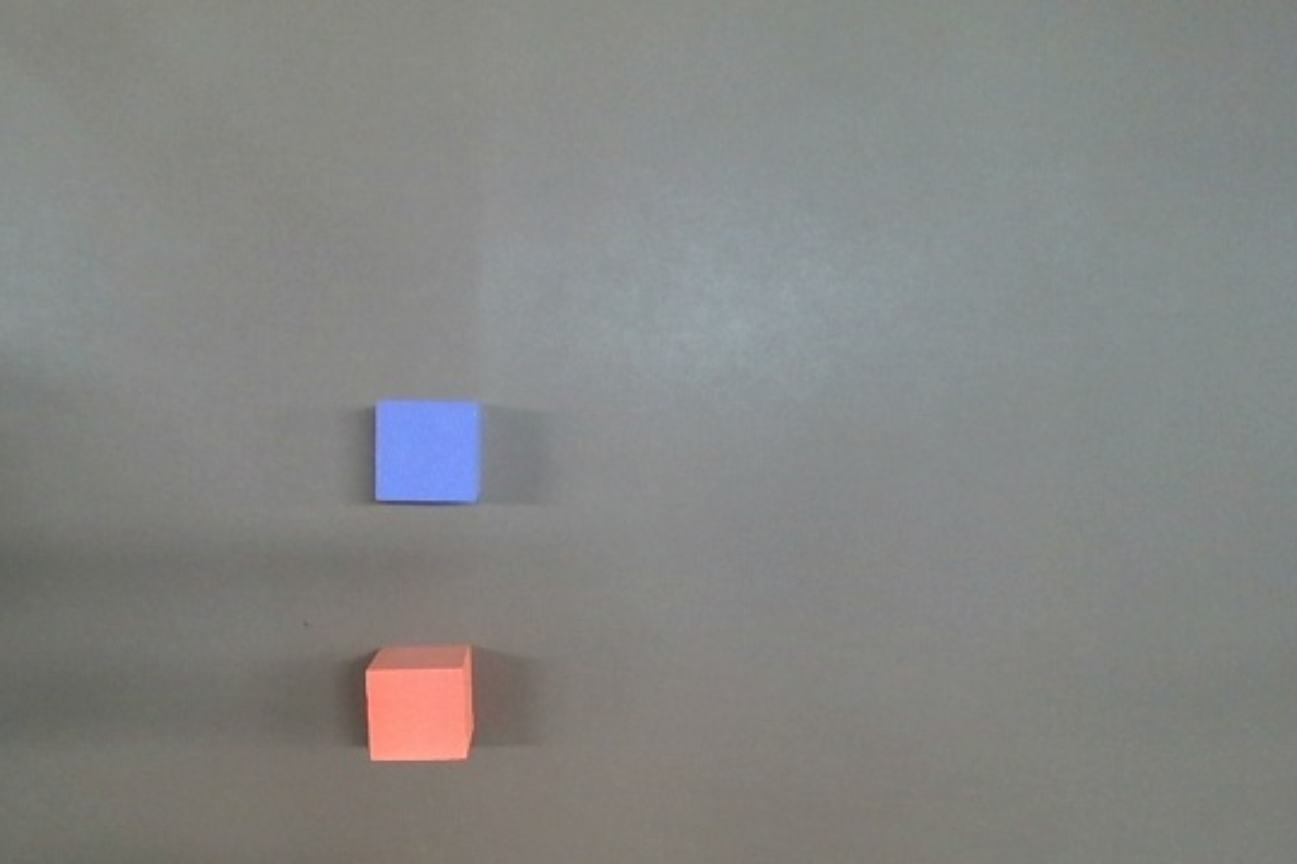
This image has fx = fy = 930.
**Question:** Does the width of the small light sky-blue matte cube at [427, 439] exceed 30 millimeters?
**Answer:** Yep

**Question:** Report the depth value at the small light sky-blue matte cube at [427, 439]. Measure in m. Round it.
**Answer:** Around 0.56 meters

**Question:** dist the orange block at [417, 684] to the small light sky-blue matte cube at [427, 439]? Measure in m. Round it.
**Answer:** Around 0.15 meters

